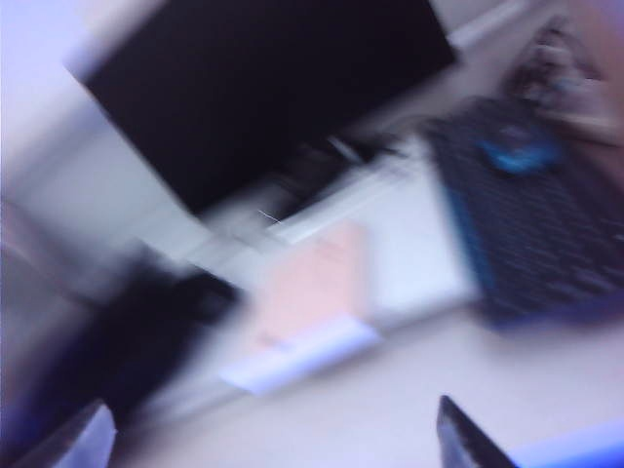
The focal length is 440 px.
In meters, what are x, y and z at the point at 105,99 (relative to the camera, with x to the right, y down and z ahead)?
(-0.363, -0.228, 0.765)

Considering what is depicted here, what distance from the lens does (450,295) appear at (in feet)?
1.378

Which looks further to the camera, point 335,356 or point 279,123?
point 279,123

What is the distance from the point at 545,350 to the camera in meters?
0.377

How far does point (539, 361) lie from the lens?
37.2 cm

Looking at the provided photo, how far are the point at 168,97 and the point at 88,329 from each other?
388 mm

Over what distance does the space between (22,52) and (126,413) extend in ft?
2.397

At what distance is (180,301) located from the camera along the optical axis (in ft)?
2.149

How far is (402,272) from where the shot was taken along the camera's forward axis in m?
0.497

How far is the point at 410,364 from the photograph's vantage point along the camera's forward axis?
0.455 m

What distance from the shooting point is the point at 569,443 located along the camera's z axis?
308mm

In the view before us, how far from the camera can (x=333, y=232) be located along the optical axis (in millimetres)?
692

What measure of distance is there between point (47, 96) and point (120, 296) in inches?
19.10

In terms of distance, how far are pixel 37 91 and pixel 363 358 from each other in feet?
2.794

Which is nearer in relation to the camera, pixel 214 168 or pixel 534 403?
pixel 534 403

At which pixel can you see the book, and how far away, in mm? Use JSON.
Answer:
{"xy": [307, 293], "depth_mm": 581}

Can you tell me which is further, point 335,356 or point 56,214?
point 56,214

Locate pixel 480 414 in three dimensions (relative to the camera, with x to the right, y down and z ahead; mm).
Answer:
(133, 150, 366)
